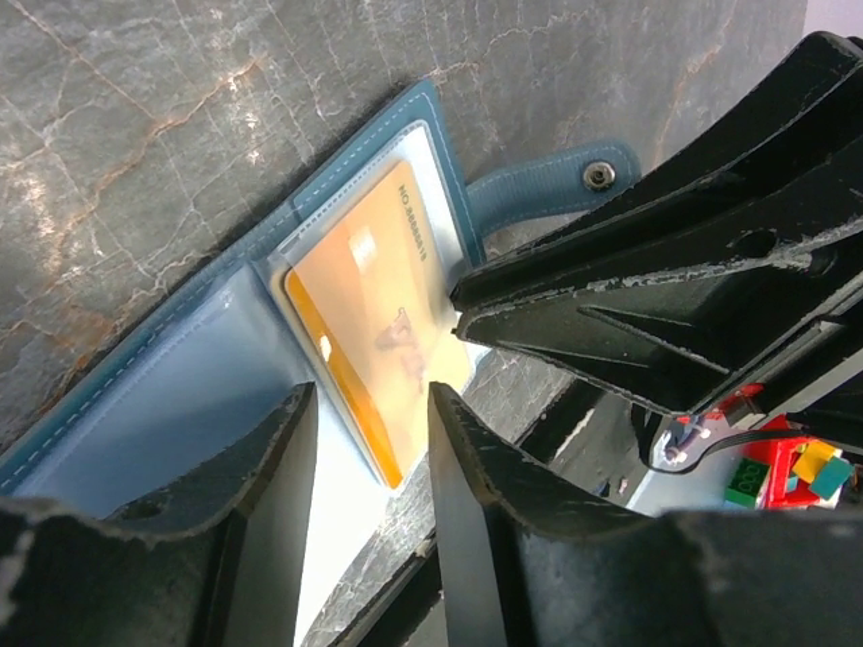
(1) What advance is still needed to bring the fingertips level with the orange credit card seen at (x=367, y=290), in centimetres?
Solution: approximately 2.8 cm
